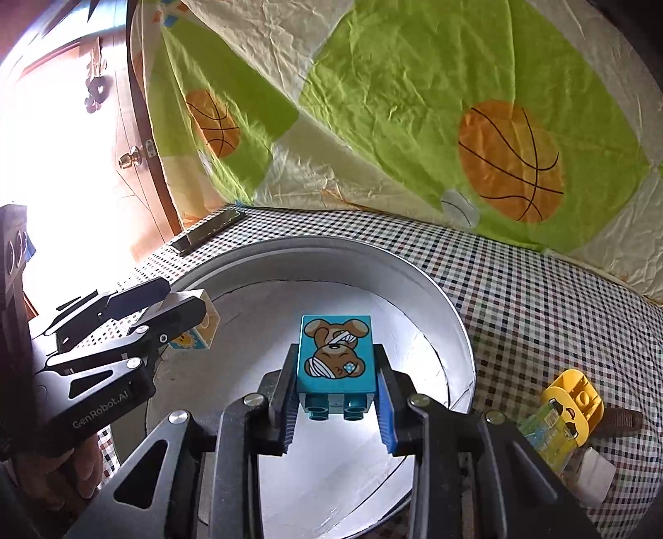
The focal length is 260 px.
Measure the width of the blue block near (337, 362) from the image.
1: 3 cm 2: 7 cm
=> 1: 3 cm
